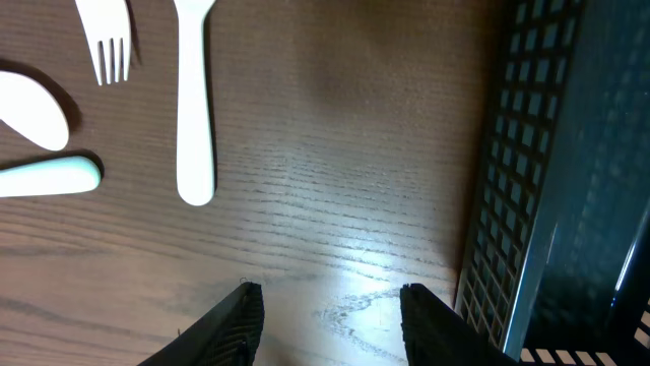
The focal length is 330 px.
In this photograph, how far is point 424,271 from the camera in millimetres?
215

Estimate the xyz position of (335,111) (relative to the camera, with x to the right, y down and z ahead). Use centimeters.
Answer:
(0.5, -4.0, 18.4)

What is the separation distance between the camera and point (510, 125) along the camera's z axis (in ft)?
0.479

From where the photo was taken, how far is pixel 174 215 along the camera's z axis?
21.0 centimetres

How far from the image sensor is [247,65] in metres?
0.179

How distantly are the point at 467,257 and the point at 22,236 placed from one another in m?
0.292

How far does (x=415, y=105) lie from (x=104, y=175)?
19.3 cm

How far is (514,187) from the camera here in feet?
0.447

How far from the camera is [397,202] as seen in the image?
0.200 meters

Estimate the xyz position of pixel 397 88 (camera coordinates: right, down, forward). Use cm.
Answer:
(3.8, -5.1, 17.9)

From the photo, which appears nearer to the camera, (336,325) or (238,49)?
(238,49)

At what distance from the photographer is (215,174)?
20.0cm

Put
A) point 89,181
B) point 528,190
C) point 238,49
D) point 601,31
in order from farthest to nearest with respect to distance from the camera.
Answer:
1. point 89,181
2. point 238,49
3. point 528,190
4. point 601,31

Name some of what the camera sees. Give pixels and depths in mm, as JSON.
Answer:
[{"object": "white handle", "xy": [193, 102], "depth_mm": 181}, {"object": "fork", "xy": [110, 41], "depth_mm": 175}]

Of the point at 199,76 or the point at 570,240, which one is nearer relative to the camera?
the point at 199,76

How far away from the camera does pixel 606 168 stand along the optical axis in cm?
18.3

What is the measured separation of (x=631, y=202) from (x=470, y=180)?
0.303 feet

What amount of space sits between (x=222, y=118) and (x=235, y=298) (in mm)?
132
